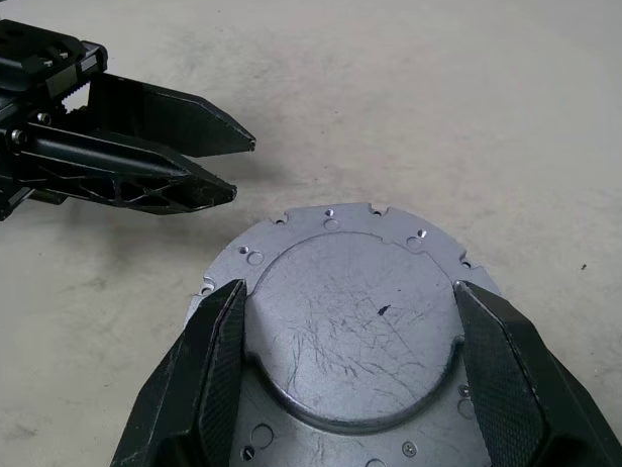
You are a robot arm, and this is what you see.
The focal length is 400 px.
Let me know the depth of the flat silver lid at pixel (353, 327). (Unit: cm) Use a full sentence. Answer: Seen from the camera, the flat silver lid at pixel (353, 327) lies at a depth of 10.0 cm.
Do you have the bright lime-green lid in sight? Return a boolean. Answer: false
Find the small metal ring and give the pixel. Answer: I can't find the small metal ring in this picture.
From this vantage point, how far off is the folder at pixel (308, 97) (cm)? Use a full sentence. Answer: The camera can't see the folder from here.
